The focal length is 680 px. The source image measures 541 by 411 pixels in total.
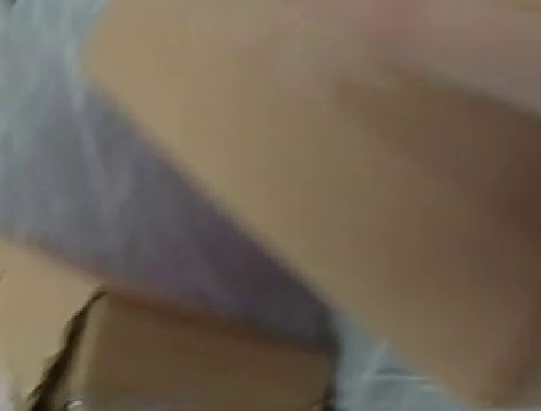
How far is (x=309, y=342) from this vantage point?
370 mm

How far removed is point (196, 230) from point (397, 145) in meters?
0.290

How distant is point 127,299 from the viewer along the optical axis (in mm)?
242

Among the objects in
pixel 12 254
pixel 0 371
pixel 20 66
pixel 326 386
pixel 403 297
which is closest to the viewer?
pixel 403 297

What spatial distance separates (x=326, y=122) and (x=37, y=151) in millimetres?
478

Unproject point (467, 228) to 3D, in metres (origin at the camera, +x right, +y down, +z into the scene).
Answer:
(0.046, 0.006, 0.155)

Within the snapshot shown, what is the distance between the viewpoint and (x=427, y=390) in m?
0.321

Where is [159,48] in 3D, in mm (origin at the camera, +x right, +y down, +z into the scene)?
(-43, -59, 253)

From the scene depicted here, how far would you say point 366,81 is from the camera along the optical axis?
18.3cm

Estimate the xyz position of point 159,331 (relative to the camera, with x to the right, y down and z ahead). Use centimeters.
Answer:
(-4.3, 4.8, 25.4)

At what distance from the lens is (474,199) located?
15.5 cm

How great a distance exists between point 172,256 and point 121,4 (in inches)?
8.33

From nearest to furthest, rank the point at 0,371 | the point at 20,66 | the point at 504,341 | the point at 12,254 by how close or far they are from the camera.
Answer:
the point at 504,341, the point at 0,371, the point at 12,254, the point at 20,66

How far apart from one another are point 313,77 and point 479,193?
65 mm

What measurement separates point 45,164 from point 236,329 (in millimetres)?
363

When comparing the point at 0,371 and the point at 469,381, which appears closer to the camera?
the point at 469,381

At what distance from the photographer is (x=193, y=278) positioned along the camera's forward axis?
43.7 centimetres

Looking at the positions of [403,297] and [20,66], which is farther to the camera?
[20,66]

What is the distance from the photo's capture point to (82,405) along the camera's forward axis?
0.227 m

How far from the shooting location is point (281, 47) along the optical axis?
8.19 inches

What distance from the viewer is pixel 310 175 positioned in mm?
190

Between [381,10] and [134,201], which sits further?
[134,201]

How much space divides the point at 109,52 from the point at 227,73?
0.264 ft
